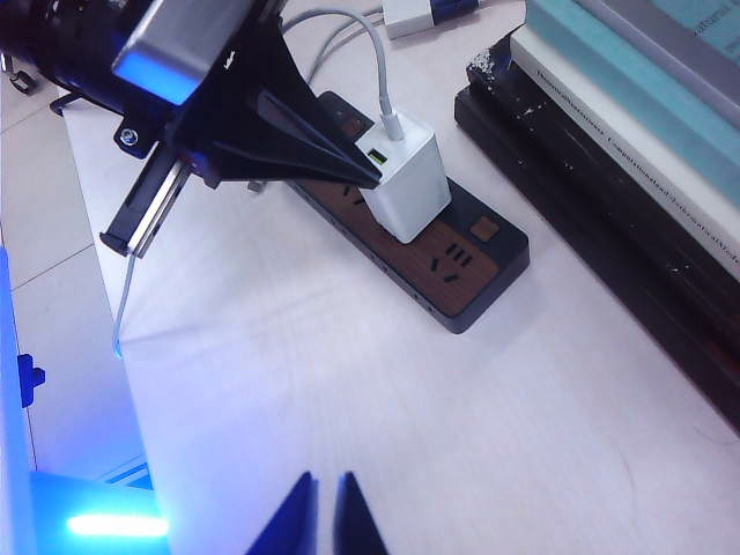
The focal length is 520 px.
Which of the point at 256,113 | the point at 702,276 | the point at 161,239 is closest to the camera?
the point at 256,113

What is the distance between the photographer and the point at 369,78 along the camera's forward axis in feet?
1.408

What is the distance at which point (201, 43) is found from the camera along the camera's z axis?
0.152m

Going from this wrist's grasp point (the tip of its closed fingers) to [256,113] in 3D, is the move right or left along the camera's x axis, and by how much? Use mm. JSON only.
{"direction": "left", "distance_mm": 44}

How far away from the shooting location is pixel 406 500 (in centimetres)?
30.7

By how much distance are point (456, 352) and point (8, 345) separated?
1.263ft

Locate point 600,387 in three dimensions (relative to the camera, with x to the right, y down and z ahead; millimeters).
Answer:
(129, 64, 303)

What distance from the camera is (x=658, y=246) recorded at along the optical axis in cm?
28.0

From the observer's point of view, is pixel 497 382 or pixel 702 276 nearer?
pixel 702 276

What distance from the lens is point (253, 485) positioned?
33.2 cm

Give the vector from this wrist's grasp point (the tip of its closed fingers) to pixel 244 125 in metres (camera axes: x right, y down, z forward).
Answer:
(-0.048, -0.103, 0.133)

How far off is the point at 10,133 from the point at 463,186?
1.992 metres

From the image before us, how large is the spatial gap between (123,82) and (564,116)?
239 mm

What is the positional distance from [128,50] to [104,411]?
4.491 ft

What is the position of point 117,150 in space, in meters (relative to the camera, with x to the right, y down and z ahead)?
(-0.231, -0.111, 0.471)

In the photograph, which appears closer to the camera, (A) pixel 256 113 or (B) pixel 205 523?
(A) pixel 256 113

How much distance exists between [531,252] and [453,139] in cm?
10.6

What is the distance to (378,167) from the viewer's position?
27.4cm

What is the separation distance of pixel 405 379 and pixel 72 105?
424 mm

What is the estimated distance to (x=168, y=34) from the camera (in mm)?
149

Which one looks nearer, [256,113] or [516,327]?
[256,113]

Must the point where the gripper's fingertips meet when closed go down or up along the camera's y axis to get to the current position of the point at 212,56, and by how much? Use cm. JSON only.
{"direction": "up", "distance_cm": 10.2}

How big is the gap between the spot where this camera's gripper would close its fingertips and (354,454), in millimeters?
239

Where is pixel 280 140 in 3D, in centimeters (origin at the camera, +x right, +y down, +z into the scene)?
(-4.3, -6.1, 23.7)

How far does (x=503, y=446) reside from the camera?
30.5 cm

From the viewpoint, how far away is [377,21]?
1.469 feet

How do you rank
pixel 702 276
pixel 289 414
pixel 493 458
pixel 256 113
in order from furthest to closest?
pixel 289 414 → pixel 493 458 → pixel 702 276 → pixel 256 113
